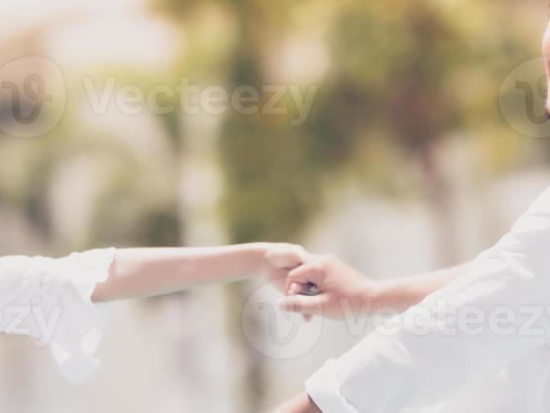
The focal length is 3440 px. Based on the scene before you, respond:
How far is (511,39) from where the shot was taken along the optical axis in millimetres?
23879

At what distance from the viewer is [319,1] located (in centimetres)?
2327

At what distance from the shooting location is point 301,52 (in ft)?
80.3

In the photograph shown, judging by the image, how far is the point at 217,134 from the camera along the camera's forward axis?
2485 cm

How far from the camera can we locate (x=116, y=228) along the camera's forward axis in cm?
2591

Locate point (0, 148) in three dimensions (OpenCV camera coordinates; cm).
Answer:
(-228, -48, 2857)

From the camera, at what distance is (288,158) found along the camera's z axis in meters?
24.3

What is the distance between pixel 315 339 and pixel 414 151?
7.39ft

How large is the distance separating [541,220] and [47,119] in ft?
73.7

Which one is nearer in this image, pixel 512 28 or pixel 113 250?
pixel 113 250

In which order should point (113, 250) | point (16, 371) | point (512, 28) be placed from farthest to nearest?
point (16, 371) > point (512, 28) > point (113, 250)

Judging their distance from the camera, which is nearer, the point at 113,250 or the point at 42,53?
the point at 113,250

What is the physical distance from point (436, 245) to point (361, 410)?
22365 mm

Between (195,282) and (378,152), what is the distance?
18.1 meters

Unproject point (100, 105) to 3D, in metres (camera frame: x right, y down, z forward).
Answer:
(-1.34, -0.77, 26.39)

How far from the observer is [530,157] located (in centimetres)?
2732

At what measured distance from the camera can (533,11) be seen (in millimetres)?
25836

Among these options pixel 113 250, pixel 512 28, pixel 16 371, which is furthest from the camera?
pixel 16 371

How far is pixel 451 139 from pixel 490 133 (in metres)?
1.03

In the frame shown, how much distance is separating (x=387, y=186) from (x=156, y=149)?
204 cm

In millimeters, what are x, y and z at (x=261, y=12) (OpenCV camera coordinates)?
(-95, -1365, 24128)

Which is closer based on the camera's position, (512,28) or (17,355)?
(512,28)

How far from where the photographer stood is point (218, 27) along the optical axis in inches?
951
